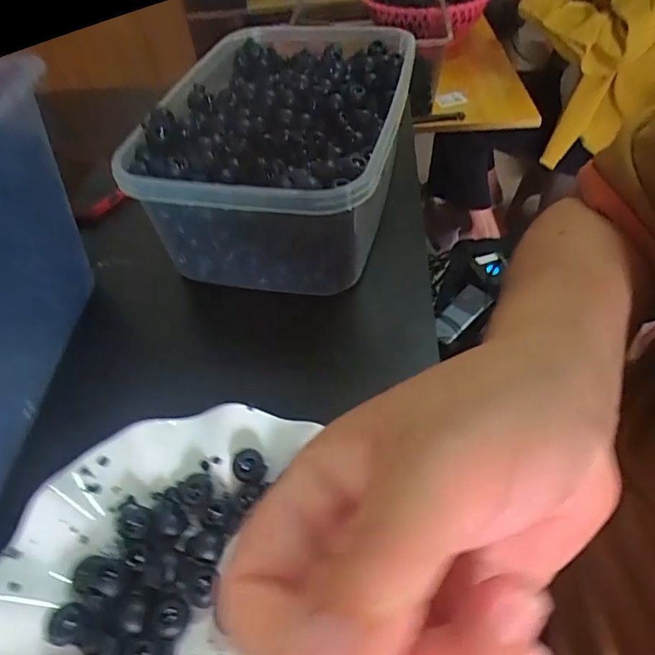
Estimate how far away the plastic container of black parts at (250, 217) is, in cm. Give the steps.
Edges: (112, 159), (395, 159)
Physical size ~ 21.6 cm
Size in the image = 395 - 112 = 283 px
Focal length ~ 510 px
Depth = focal length * physical size / size in the image = 510 * 21.6 / 283 = 38.9 cm
